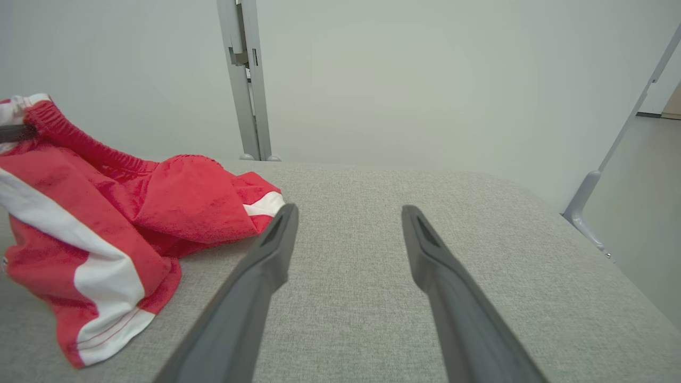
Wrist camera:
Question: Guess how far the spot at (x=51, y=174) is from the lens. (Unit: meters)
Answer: About 0.177 m

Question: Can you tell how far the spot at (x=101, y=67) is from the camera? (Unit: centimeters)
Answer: About 60.2 cm

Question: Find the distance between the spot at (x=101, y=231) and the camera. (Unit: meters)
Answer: About 0.181 m

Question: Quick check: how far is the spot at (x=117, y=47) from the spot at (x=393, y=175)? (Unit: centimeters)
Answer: About 69.3 cm

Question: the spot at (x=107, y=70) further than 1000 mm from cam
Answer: No

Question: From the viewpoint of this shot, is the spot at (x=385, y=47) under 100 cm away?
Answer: Yes

